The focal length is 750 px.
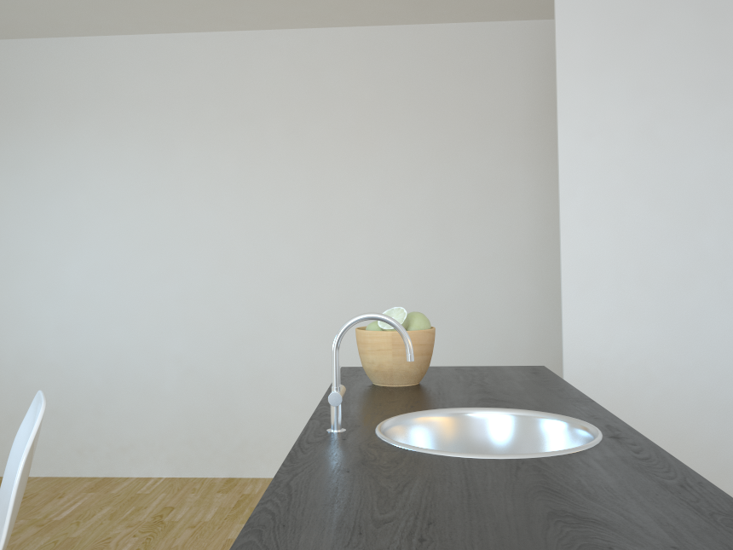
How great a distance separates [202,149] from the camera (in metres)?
4.55

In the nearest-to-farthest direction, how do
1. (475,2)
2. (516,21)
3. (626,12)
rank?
1. (626,12)
2. (475,2)
3. (516,21)

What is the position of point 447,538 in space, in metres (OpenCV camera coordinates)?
(0.09, 0.29, 0.84)

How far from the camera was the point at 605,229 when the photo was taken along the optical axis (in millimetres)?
3104

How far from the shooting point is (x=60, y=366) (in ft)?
15.1

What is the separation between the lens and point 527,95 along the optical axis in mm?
4453

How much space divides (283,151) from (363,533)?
385cm

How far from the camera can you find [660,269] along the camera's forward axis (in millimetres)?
3094

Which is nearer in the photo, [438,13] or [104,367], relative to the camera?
[438,13]

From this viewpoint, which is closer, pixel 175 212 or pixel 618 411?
pixel 618 411

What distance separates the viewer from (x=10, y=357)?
462 centimetres

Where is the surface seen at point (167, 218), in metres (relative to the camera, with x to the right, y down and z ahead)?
(-1.21, -0.34, 4.57)

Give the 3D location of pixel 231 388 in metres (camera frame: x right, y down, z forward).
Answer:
(-0.81, 0.68, 4.56)

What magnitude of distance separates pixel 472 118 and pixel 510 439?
321 centimetres

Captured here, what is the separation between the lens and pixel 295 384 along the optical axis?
4539 millimetres

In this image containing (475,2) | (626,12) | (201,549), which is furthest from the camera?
(475,2)

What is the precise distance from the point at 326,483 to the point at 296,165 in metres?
3.62

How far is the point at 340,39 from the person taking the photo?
4505mm

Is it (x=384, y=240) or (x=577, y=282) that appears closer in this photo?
(x=577, y=282)

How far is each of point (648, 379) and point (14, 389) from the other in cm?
364

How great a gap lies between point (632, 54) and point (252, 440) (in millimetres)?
2985

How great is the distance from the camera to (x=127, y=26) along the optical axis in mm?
4412

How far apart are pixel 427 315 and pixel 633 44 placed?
6.50 ft
